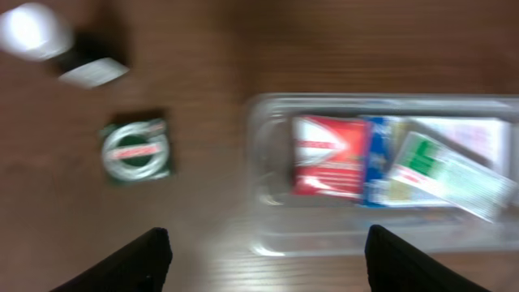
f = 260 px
- With respect to the gripper, is the white cap at [36, 37] located on the left or on the right?
= left
- Side offset from my fingertips to the container at [303, 225] in millimeters?
= right by 50
- From the wrist camera view, how far is the red Panadol packet at [330, 137] from the fingertips in millimeters? Digits only.
= 182
- To aim straight at the white cap at [36, 37], how far up or down in the tool frame should the gripper travel in millimeters?
= up by 61
- Question for the scene: gripper goes 300 mm ahead in its facing direction — is the container at [303, 225] still beyond it? Reply YES or NO.
= NO
- How far does the arm still need to advance before the fingertips are even with the white cap at [36, 37] in millimeters? Digits only.
= 120
